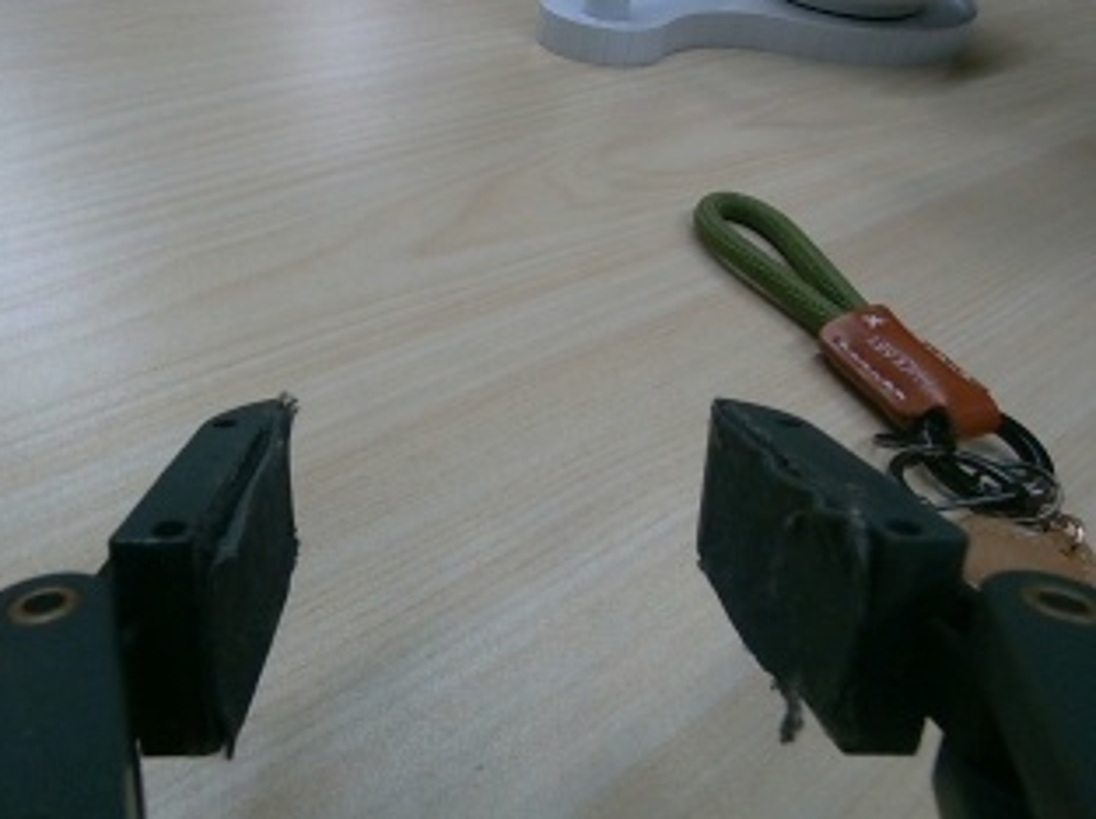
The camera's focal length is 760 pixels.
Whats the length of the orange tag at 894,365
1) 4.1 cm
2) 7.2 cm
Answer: 1) 4.1 cm
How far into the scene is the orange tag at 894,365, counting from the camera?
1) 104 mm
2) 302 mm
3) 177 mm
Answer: 3) 177 mm
